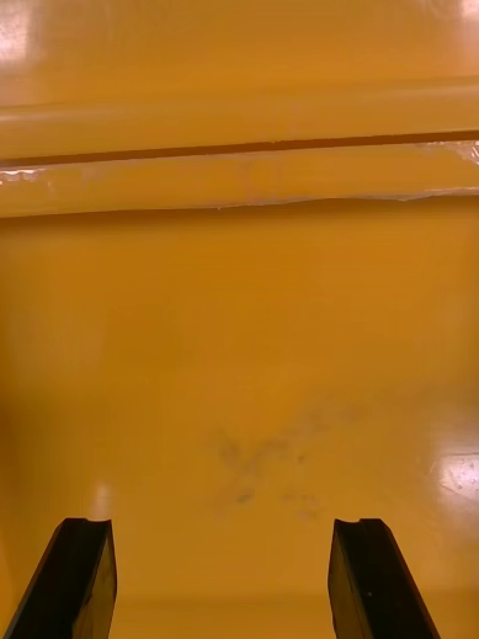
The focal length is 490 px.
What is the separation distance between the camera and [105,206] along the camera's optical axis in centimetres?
14.8

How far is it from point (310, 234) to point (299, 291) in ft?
0.09

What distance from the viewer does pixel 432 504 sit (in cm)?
26.6

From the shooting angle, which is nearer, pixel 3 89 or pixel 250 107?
pixel 250 107

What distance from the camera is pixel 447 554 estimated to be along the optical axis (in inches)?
10.91

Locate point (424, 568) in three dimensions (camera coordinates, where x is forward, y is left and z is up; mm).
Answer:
(280, -104, -140)

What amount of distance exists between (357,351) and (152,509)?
0.455 ft

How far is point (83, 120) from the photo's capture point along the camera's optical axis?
0.460 ft

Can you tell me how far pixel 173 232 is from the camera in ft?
0.71

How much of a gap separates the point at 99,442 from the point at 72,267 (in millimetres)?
93

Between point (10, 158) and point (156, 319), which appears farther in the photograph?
point (156, 319)

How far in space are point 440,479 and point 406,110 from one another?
0.645 ft

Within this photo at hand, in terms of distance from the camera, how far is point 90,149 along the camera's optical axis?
5.61 inches

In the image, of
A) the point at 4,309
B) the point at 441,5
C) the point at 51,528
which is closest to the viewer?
the point at 441,5

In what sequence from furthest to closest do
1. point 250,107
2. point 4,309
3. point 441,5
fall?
1. point 4,309
2. point 441,5
3. point 250,107

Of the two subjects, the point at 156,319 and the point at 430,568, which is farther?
the point at 430,568

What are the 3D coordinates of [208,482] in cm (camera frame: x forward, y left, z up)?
(26.0, 1.6, -8.5)

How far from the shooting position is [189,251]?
0.22m

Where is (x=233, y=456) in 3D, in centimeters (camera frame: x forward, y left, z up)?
(25.4, 0.3, -7.0)

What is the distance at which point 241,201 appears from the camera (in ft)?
0.49

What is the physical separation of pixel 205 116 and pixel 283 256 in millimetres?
91

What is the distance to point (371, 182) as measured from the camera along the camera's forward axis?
0.480 feet

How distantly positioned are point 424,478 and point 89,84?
0.817 feet
